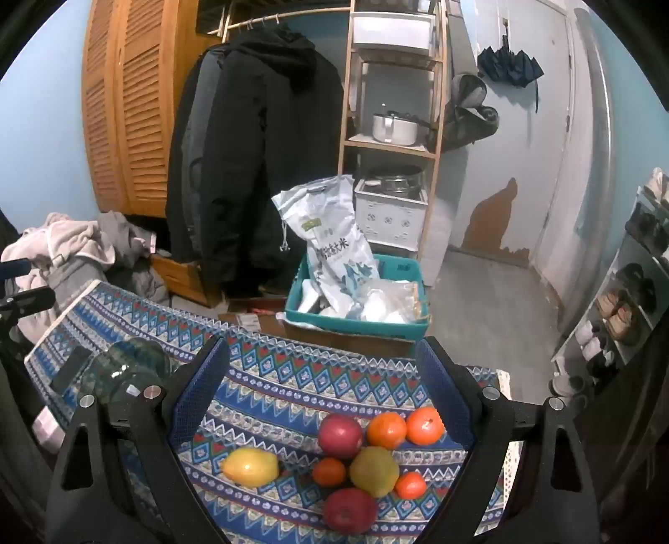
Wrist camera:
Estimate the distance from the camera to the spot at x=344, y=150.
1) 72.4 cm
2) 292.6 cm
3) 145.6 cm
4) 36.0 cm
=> 1
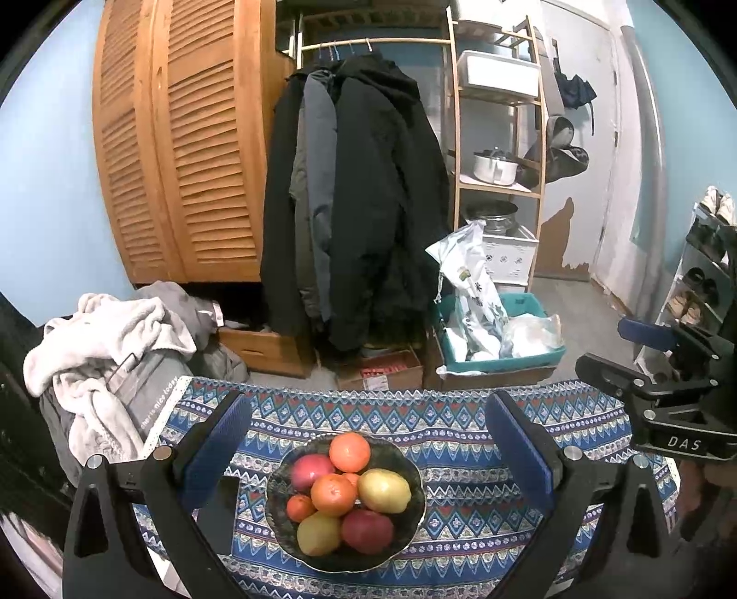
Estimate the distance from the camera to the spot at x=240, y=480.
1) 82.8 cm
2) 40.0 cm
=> 2
